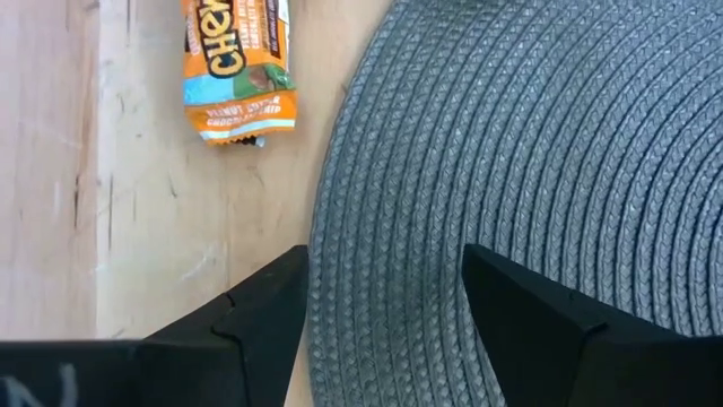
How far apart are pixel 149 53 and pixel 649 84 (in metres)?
0.171

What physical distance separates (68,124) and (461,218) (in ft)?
0.458

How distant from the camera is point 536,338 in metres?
0.071

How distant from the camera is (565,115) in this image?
0.121m

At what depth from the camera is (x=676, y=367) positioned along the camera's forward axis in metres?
0.043

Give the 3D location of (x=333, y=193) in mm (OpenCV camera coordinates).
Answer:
(-8, -3, 121)

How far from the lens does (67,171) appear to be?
0.126 meters

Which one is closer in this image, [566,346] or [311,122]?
[566,346]

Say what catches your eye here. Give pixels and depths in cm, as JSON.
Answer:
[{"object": "orange-wrapped bar", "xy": [237, 69], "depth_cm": 11.3}, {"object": "woven grey mat", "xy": [508, 147], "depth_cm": 12.0}]

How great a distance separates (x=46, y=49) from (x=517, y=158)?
0.171m

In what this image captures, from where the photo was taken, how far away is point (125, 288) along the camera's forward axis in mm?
121

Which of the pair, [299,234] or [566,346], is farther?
[299,234]

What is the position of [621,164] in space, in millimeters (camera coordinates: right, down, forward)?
(84, -12, 117)

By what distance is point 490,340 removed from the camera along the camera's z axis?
0.090 metres

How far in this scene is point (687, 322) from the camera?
4.36 inches

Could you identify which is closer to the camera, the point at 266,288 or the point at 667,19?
the point at 266,288

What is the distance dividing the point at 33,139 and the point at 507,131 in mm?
164

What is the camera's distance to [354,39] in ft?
0.418
